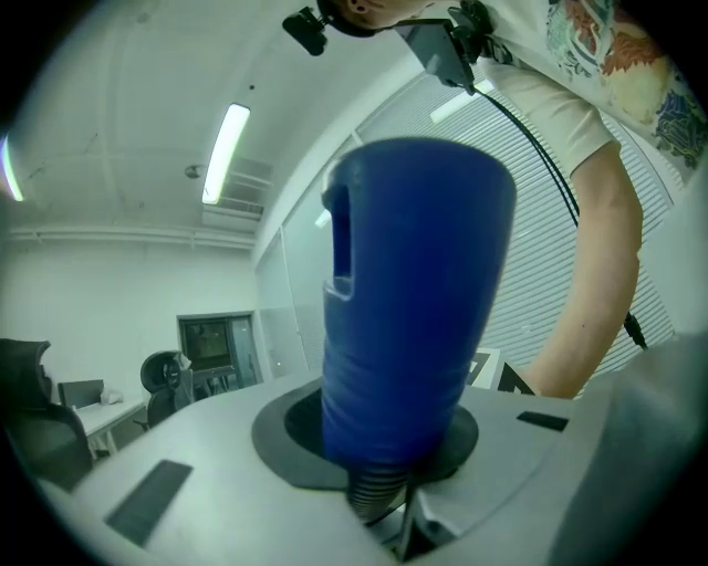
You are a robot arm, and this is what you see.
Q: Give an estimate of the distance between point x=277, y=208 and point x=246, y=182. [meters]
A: 0.84
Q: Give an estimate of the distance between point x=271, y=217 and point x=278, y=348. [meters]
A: 1.90
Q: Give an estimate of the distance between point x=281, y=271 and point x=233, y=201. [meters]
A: 1.70
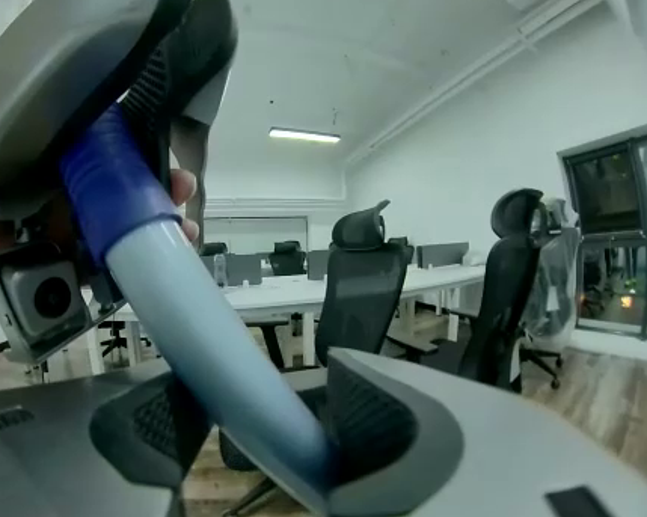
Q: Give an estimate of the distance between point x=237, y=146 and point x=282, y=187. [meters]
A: 1.41
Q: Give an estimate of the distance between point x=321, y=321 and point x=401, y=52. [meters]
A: 3.70
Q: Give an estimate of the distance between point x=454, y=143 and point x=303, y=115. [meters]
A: 2.75
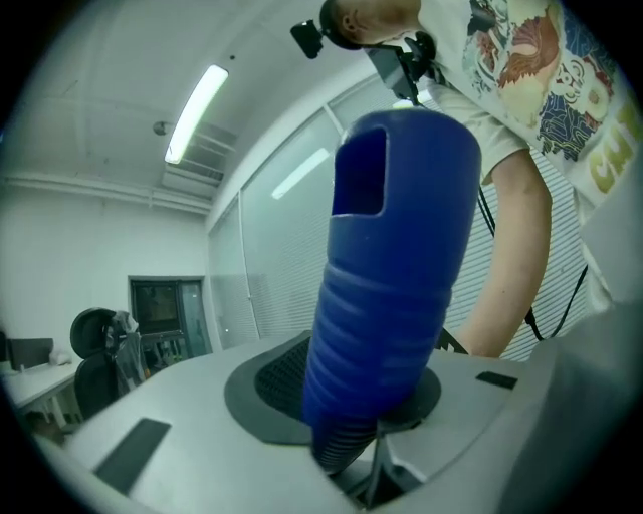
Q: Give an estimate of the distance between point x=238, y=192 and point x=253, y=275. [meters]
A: 1.14
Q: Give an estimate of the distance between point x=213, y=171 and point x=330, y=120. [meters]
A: 2.30
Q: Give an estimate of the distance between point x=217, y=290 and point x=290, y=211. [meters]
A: 1.80
